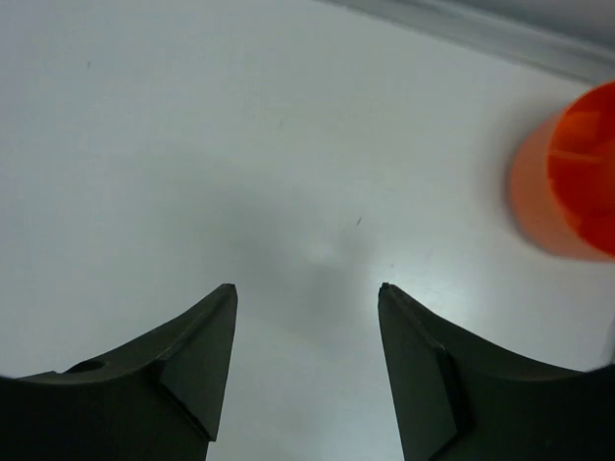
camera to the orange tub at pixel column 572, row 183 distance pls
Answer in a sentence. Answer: From the viewpoint of this photo, the orange tub at pixel column 572, row 183 is 33.0 centimetres away.
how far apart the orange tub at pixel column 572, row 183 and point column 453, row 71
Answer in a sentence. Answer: The distance separating the orange tub at pixel column 572, row 183 and point column 453, row 71 is roughly 16.7 centimetres.
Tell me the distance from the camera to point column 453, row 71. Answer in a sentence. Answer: The z-distance from the camera to point column 453, row 71 is 40.5 centimetres.
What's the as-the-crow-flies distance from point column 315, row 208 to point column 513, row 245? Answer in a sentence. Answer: The Euclidean distance from point column 315, row 208 to point column 513, row 245 measures 20.5 centimetres.
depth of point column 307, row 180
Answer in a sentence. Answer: Point column 307, row 180 has a depth from the camera of 40.9 centimetres.
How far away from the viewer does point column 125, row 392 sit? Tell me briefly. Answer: Point column 125, row 392 sits 6.1 centimetres from the camera.
